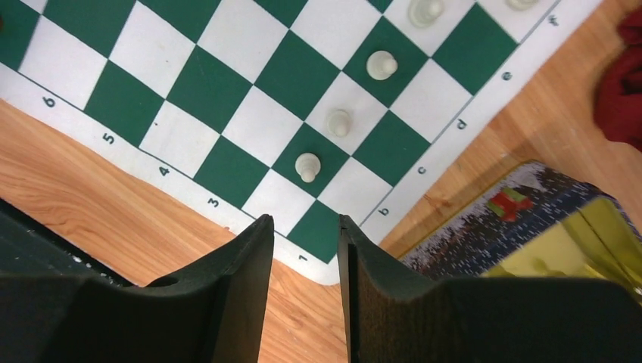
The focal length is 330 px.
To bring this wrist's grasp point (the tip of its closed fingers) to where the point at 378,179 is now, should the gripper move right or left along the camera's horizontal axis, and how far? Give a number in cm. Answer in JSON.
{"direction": "right", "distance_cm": 4.6}

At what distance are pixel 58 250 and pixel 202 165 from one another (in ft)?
0.415

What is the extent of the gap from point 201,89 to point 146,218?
0.324 feet

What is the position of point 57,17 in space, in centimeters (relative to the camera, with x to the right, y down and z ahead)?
(-14.0, -8.8, 17.4)

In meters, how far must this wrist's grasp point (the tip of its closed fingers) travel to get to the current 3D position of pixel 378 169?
0.082

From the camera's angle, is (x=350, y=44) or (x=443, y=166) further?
(x=443, y=166)

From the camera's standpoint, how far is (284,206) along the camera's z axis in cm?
22.0

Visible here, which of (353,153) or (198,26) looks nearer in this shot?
(198,26)

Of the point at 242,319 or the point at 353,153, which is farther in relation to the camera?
the point at 353,153

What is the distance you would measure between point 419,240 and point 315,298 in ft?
0.297

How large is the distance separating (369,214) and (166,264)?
0.493ft

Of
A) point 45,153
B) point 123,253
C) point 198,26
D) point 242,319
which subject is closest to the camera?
point 242,319

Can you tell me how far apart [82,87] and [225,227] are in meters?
0.119

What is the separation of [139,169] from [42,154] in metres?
0.061

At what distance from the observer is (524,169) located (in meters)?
0.210

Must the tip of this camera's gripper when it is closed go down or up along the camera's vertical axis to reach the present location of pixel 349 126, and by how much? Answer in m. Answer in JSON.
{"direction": "up", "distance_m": 0.052}

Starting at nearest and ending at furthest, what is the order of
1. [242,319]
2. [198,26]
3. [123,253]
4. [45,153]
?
[242,319]
[198,26]
[45,153]
[123,253]

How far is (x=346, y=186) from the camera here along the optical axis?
8.52 inches

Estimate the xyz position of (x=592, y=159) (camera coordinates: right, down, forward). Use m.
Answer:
(0.185, -0.013, 0.217)

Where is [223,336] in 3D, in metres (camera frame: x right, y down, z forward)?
(-0.020, 0.034, 0.070)

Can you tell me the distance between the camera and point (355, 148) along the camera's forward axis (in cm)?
20.7

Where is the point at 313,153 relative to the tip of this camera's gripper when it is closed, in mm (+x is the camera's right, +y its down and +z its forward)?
(3, -36, 58)

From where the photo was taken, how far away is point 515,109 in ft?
0.664

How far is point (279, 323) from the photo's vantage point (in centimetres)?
25.9

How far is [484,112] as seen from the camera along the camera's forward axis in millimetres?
201

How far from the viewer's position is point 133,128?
0.645 feet

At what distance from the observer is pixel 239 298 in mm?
83
